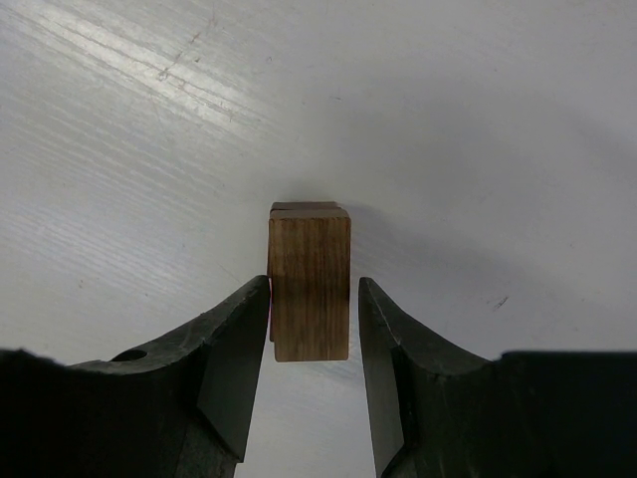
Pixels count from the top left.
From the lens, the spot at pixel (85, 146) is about 169 mm away.
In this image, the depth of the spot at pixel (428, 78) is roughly 171 mm.
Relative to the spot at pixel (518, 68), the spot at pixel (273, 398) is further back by 41 mm.
